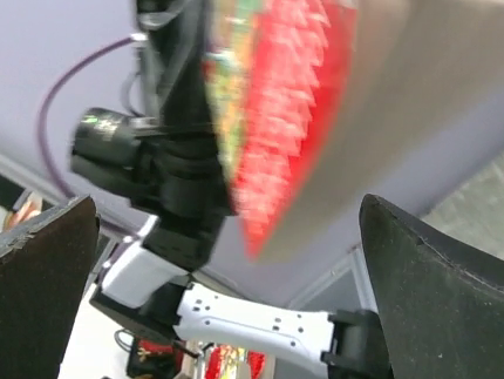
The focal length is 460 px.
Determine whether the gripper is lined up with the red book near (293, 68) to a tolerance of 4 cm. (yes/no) No
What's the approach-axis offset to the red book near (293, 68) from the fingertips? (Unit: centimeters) 0.7 cm in the pointing direction.
